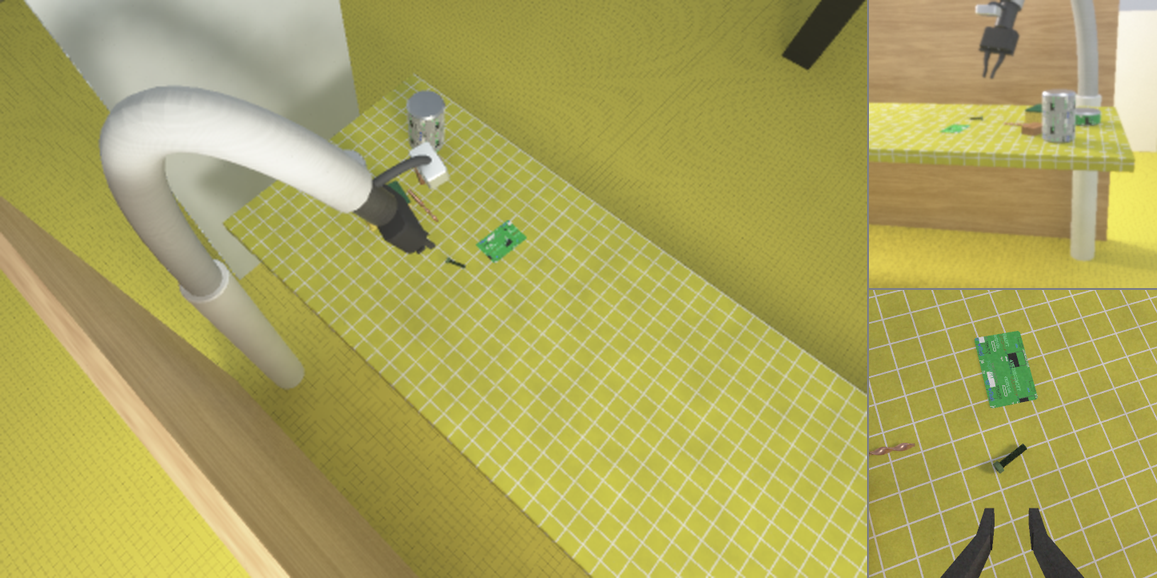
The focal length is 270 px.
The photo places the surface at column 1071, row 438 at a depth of 11.5 inches.
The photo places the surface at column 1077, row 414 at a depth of 11.7 inches.
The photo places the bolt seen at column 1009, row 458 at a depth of 10.6 inches.
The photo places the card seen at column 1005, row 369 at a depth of 11.8 inches.
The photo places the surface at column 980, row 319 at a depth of 12.3 inches.
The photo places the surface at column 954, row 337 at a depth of 12.0 inches.
